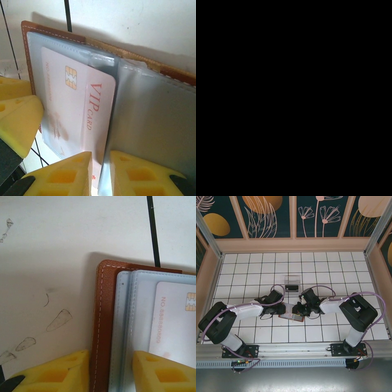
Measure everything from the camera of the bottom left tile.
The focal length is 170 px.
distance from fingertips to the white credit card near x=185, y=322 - 5.0 cm
